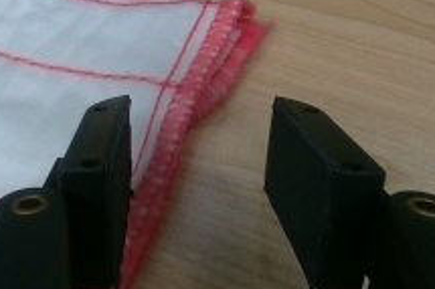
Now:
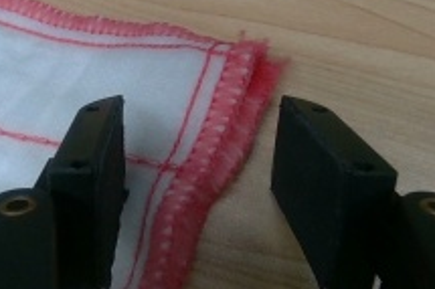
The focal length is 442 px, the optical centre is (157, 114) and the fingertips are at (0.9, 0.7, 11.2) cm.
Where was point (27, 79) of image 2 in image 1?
[55, 25]
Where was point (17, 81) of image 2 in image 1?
[46, 26]
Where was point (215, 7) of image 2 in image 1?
out of view
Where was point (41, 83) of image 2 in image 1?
[66, 29]
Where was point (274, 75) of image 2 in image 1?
[259, 33]
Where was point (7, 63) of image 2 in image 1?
[39, 12]
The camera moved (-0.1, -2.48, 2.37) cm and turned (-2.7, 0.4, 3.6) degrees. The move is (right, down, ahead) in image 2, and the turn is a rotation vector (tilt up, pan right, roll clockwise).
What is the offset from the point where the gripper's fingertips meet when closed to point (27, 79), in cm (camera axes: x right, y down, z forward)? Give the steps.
In image 1: (55, 25)
Lens distortion: small
With the camera's turn undone = (55, 25) rotated by (2.7, -0.4, -3.6) degrees = (45, 10)
Shift in y = 10 - 79 = -69 px
Pixels from centre = 10 - 114 = -104 px
Depth = (focal length × move down - pixels from centre × move ahead) / shift = (442 × (-2.48) - (-104) × 2.37) / (-69) = (-1096.16 - (-246.48)) / (-69) = -849.68 / (-69) = 12.3 cm
Right of the camera = (x - centre x) × depth / focal length = (27 - 157) × 12.3 / 442 = -3.6 cm
Down from the camera = (y - centre y) × depth / focal length = (79 - 114) × 12.3 / 442 = -1.0 cm
Offset = (right, down, depth) - fingertips = (-3.6, -1.0, 12.3) - (0.9, 0.7, 11.2) = (-4.5, -1.7, 1.1) cm
Between the fingers? no
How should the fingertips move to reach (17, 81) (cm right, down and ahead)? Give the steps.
In image 1: (46, 26)
Lens distortion: small
With the camera's turn undone = (46, 26) rotated by (2.7, -0.4, -3.6) degrees = (36, 11)
Shift in y = 11 - 81 = -70 px
Pixels from centre = 11 - 114 = -103 px
Depth = (focal length × move down - pixels from centre × move ahead) / shift = (442 × (-2.48) - (-103) × 2.37) / (-70) = (-1096.16 - (-244.11)) / (-70) = -852.05 / (-70) = 12.2 cm
Right of the camera = (x - centre x) × depth / focal length = (17 - 157) × 12.2 / 442 = -3.9 cm
Down from the camera = (y - centre y) × depth / focal length = (81 - 114) × 12.2 / 442 = -0.9 cm
Offset = (right, down, depth) - fingertips = (-3.9, -0.9, 12.2) - (0.9, 0.7, 11.2) = (-4.8, -1.6, 1.0) cm
Between the fingers? maybe
